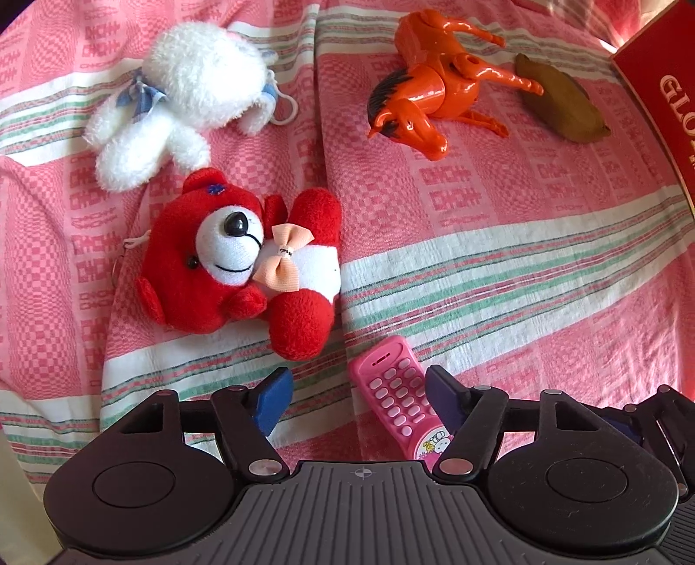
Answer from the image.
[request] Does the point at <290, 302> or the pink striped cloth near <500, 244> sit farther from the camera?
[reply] The pink striped cloth near <500, 244>
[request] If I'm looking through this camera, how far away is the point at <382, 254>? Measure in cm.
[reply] 18.3 cm
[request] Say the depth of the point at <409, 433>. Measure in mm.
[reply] 154 mm
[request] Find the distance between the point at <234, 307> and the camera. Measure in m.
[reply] 0.134 m
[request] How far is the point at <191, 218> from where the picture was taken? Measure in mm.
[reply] 135 mm
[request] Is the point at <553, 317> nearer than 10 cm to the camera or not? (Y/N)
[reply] N
